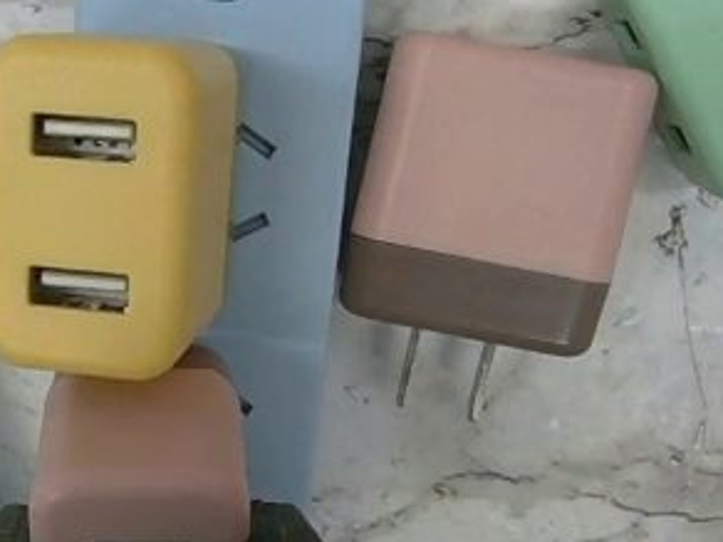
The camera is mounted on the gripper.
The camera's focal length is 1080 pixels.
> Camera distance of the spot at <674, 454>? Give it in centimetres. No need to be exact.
21 centimetres
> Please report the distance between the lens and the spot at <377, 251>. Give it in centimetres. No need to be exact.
17 centimetres
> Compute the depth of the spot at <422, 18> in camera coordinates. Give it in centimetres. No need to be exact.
19 centimetres
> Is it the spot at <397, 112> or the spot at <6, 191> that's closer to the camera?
The spot at <6, 191>
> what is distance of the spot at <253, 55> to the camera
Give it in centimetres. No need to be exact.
17 centimetres
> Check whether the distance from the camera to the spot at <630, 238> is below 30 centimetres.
Yes
